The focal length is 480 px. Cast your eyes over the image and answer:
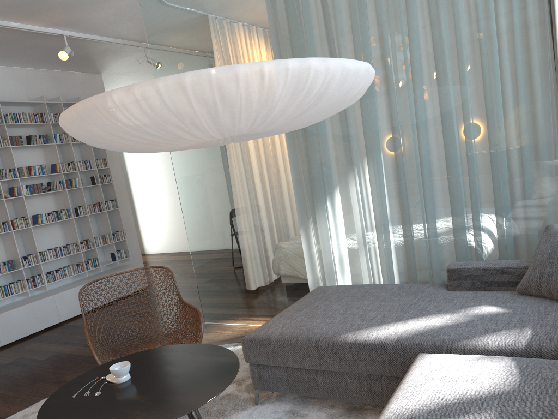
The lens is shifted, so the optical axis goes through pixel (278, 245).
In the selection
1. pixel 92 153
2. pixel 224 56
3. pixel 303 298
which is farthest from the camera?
pixel 92 153

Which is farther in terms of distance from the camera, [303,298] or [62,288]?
[62,288]

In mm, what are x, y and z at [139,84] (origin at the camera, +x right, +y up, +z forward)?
(-479, 551, 1651)

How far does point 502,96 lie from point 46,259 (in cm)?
465

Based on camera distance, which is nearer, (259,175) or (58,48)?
(259,175)

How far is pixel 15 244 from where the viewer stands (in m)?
4.95

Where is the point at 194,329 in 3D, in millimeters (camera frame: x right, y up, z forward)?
(-569, -563, 3255)

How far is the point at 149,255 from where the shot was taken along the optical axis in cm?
914

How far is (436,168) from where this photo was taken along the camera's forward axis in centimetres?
301

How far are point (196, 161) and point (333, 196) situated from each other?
1.25 meters

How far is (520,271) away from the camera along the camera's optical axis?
2.56m

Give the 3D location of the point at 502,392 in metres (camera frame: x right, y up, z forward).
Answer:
(0.74, -0.48, 1.59)

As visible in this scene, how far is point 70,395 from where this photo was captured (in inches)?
82.2

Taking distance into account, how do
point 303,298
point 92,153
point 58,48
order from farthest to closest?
point 92,153
point 58,48
point 303,298

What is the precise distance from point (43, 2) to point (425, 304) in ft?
11.7

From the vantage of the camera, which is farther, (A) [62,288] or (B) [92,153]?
(B) [92,153]

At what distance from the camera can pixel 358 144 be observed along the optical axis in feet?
10.6

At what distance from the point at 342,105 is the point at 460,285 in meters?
1.27

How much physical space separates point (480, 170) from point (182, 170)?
2.36 meters

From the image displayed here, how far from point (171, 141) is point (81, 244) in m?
4.10

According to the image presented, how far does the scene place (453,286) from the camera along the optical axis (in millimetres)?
2766

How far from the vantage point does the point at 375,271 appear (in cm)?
339

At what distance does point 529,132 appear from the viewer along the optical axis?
2712 mm
